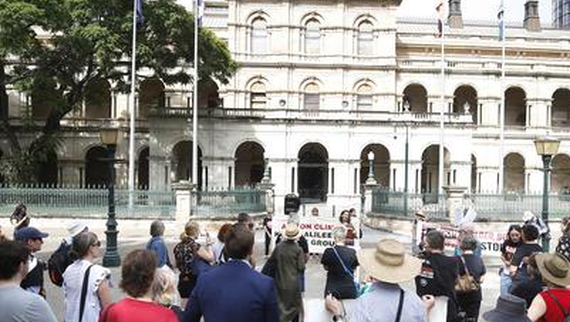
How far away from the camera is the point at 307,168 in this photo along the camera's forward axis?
3913 cm

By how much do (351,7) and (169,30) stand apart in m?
14.4

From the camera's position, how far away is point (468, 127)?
3407 centimetres

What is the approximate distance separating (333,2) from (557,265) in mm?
35825

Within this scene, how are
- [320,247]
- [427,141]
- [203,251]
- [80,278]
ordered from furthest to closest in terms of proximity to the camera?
[427,141] → [320,247] → [203,251] → [80,278]

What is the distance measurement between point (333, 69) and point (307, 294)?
2868cm

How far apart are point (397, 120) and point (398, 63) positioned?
296 inches

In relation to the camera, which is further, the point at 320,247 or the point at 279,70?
the point at 279,70

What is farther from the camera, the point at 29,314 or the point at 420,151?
the point at 420,151

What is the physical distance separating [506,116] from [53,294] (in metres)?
40.9

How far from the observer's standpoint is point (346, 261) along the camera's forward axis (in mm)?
6427

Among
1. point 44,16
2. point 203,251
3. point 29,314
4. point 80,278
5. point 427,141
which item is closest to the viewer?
point 29,314

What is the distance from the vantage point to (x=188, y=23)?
30151 millimetres

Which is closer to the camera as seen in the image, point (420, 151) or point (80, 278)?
point (80, 278)

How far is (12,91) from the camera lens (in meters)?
40.6

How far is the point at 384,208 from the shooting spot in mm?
25697

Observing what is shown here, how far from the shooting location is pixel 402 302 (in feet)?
12.0

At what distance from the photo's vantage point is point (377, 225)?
26.4m

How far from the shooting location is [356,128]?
112ft

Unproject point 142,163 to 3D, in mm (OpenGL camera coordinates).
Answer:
(-11076, -129, -41829)

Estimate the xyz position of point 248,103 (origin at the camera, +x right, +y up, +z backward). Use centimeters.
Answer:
(-270, 431, -3885)

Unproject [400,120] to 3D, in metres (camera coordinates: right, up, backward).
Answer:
(7.68, 2.70, -33.98)

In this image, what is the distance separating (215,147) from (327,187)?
8038 mm
